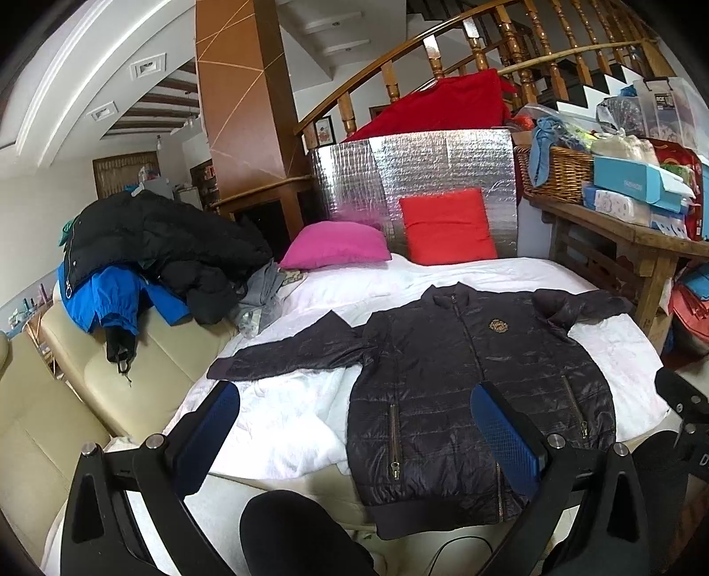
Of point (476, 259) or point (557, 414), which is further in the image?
point (476, 259)

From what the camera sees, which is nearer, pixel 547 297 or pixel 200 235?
pixel 547 297

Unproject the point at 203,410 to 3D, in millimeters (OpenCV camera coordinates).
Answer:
(-55, 39, 84)

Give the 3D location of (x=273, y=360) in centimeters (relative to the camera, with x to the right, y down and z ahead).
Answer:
(-20.7, 14.7, 68.0)

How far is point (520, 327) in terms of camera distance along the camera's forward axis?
57.2 cm

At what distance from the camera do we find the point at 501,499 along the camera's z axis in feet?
0.97

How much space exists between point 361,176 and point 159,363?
3.880ft

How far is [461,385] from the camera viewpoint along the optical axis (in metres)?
0.47

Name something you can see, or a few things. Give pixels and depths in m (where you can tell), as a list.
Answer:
- red cushion (448, 226): 1.155 m
- dark quilted zip jacket (465, 390)
- cream sofa (66, 398)
- white bedcover (283, 412): 0.530 m
- pink cushion (336, 246): 0.955 m

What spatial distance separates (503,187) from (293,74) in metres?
3.82

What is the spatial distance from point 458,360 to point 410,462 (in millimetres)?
246

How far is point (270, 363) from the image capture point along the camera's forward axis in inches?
26.25

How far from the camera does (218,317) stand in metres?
0.75

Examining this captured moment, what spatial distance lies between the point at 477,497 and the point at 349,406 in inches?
11.30

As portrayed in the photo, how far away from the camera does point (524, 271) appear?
871 mm

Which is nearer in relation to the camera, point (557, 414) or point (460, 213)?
point (557, 414)

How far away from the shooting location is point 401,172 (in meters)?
1.21

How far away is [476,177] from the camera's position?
1.14 meters
